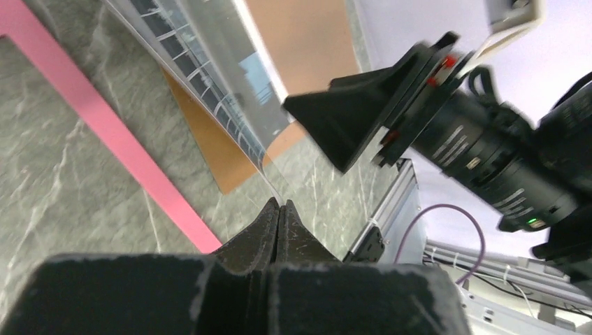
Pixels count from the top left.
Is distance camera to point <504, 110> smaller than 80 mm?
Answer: Nope
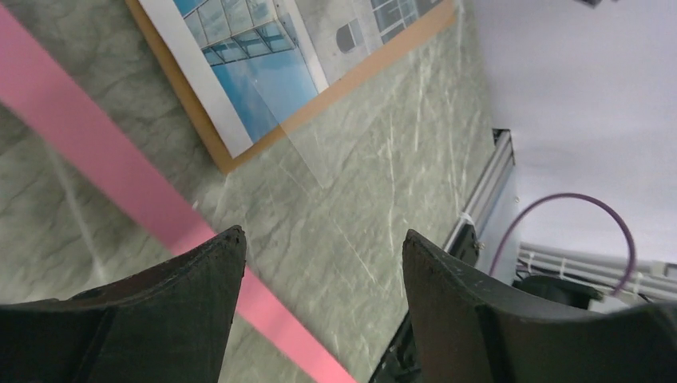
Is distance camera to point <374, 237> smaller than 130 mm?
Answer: Nope
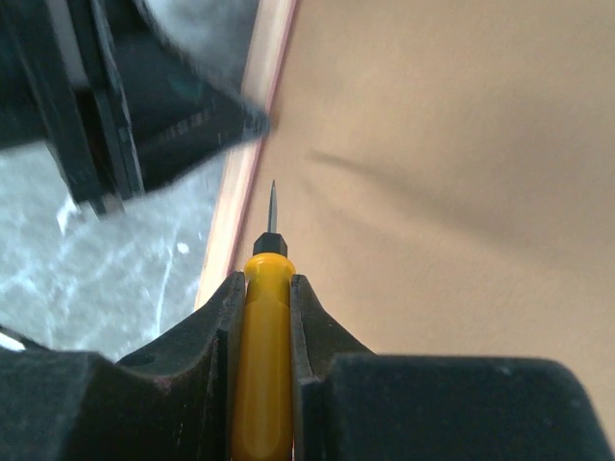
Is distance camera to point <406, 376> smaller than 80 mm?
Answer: Yep
